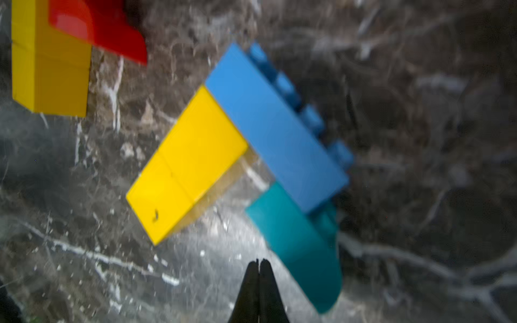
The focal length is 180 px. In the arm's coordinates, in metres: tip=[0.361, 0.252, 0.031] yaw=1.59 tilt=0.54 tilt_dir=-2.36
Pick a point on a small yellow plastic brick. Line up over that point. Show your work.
Small yellow plastic brick: at (159, 200)
Where the gripper would land: (266, 253)
Error right in the picture: about -0.046 m
Error up in the picture: about 0.035 m
Picture right, in the arm's axes = (cos(yaw), sin(yaw)) = (cos(1.59), sin(1.59)) = (-0.019, 1.000)
Picture up, in the arm's axes = (-sin(yaw), cos(yaw)) = (-1.000, -0.019)
Move = error right * picture right + error up * picture up = -0.046 * (-0.019, 1.000) + 0.035 * (-1.000, -0.019) = (-0.034, -0.047) m
New position = tip + move = (0.361, 0.252) + (-0.034, -0.047) = (0.327, 0.205) m
Length of the move = sqrt((-0.034)^2 + (-0.047)^2) = 0.058 m
Lined up before moving (within 0.02 m)? 0.058 >= 0.02, so no
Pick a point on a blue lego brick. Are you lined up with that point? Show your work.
Blue lego brick: at (311, 176)
Where the gripper would land: (266, 253)
Error right in the picture: about 0.028 m
Error up in the picture: about 0.050 m
Picture right, in the arm's axes = (cos(yaw), sin(yaw)) = (cos(1.59), sin(1.59)) = (-0.019, 1.000)
Picture up, in the arm's axes = (-sin(yaw), cos(yaw)) = (-1.000, -0.019)
Move = error right * picture right + error up * picture up = 0.028 * (-0.019, 1.000) + 0.050 * (-1.000, -0.019) = (-0.051, 0.027) m
New position = tip + move = (0.361, 0.252) + (-0.051, 0.027) = (0.310, 0.279) m
Length of the move = sqrt((-0.051)^2 + 0.027^2) = 0.058 m
Lined up (within 0.02 m)? 0.058 >= 0.02, so no
